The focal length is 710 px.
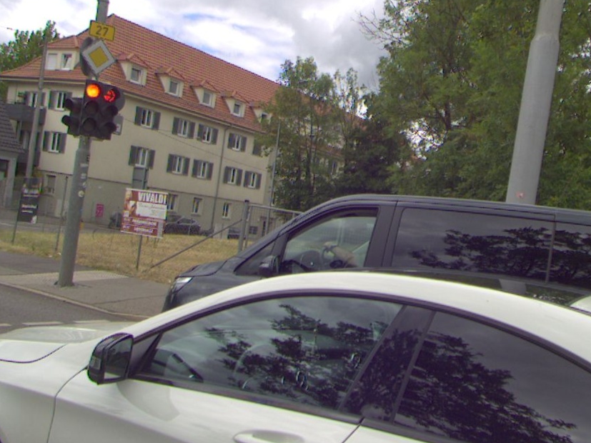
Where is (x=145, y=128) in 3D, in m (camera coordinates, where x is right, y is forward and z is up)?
(-11.06, 53.79, 6.65)

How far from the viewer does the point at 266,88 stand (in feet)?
232

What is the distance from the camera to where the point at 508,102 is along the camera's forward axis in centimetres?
990

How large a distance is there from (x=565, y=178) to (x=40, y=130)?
158 feet

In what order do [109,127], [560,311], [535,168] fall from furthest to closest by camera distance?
[109,127] → [535,168] → [560,311]

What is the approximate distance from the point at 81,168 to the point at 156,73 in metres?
10.5

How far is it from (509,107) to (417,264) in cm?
860

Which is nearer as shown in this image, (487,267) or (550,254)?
(487,267)

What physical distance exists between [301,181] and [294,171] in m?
1.49

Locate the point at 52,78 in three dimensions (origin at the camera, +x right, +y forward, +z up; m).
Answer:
(-16.94, 51.24, 9.68)

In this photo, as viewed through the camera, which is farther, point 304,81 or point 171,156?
point 171,156

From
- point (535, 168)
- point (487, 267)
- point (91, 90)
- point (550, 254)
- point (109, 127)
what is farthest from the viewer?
point (91, 90)

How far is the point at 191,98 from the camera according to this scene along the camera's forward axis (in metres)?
58.4

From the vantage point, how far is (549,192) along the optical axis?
33.5ft

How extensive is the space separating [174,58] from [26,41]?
1366 centimetres

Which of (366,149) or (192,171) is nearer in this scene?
(366,149)

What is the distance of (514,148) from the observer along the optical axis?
11135 mm

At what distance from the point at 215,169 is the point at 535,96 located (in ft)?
172

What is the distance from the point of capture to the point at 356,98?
1986 inches

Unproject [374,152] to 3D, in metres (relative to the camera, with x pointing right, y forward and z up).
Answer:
(5.15, 45.17, 4.25)

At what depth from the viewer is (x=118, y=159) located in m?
52.1

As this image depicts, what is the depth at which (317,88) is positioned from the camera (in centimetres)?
4267

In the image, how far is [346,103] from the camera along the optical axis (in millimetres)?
48209
